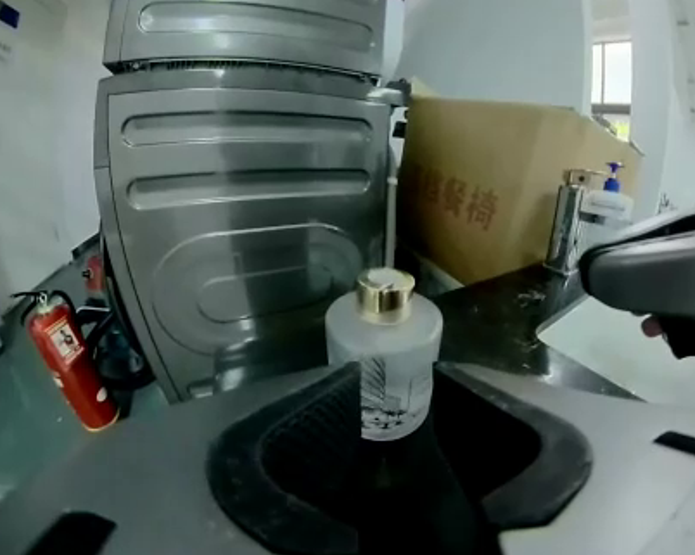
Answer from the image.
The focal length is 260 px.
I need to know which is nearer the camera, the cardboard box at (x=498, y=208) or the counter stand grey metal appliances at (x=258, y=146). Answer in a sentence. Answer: Measured from the camera, the closer of the cardboard box at (x=498, y=208) and the counter stand grey metal appliances at (x=258, y=146) is the counter stand grey metal appliances.
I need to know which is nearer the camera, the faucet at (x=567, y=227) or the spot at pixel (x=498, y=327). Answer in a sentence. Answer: Measured from the camera, the closer of the faucet at (x=567, y=227) and the spot at pixel (x=498, y=327) is the spot at pixel (x=498, y=327).
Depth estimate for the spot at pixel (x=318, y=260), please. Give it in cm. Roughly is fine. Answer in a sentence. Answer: The distance between the lens and the spot at pixel (x=318, y=260) is 50 cm.
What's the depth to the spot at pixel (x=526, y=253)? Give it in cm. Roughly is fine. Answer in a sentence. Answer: The distance between the lens and the spot at pixel (x=526, y=253) is 43 cm.
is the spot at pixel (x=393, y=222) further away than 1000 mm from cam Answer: No.
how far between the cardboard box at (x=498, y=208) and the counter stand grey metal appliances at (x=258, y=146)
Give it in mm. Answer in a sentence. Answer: Between the cardboard box at (x=498, y=208) and the counter stand grey metal appliances at (x=258, y=146), the distance is 461 mm.
